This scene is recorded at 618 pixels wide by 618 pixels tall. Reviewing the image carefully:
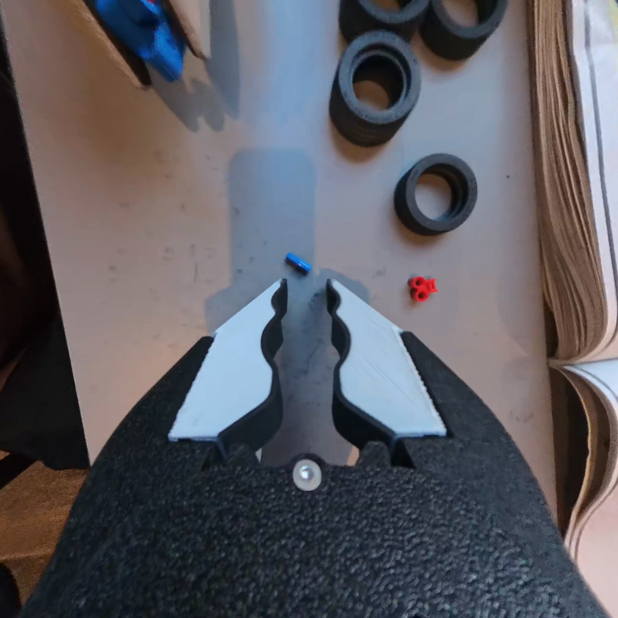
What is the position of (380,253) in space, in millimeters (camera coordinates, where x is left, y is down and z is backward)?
(-44, -34, -158)

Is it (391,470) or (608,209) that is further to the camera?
(608,209)

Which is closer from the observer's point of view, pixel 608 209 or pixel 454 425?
pixel 454 425

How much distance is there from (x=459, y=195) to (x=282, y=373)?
5.87 inches

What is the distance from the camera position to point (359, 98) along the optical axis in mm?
147

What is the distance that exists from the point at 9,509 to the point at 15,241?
47.87 inches

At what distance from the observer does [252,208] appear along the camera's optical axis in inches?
5.88

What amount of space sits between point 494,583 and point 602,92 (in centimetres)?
21.5

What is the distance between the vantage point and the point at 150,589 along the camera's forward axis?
3.8cm

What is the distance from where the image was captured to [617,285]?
135 mm

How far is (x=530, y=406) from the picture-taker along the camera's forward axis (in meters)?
0.177

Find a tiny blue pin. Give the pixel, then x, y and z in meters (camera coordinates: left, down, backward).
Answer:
[298,264], at (0.006, -0.026, -0.149)

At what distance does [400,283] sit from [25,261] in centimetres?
27.3

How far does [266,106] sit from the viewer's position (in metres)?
0.144

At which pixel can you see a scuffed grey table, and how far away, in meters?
[134, 200], 0.144 meters

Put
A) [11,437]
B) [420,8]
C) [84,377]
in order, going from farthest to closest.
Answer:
[11,437]
[84,377]
[420,8]

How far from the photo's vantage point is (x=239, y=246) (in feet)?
0.495

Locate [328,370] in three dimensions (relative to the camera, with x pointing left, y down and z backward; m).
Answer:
(-0.012, 0.039, -0.163)

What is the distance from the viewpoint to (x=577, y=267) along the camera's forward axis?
146mm
